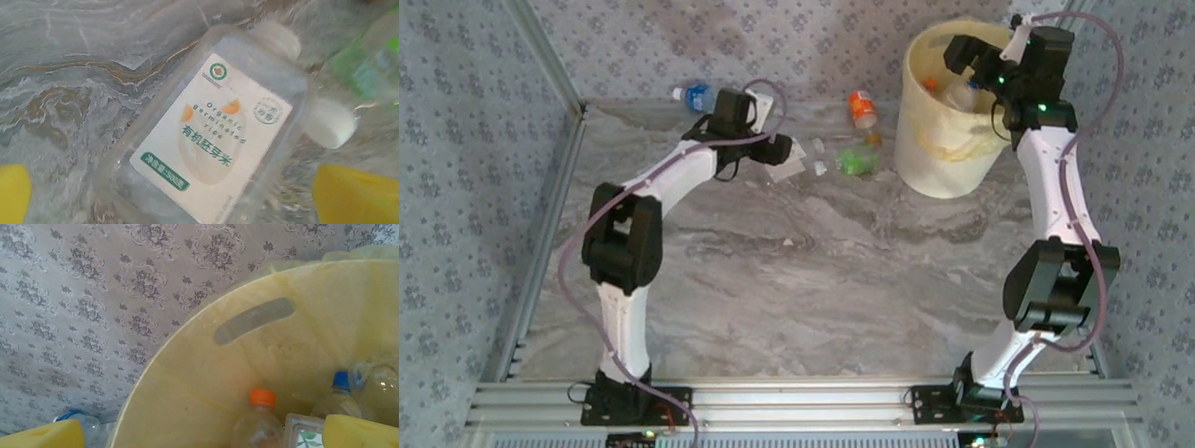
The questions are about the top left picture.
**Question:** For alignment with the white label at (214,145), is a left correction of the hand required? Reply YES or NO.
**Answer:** NO

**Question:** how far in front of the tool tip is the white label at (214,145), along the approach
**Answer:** 6.4 centimeters

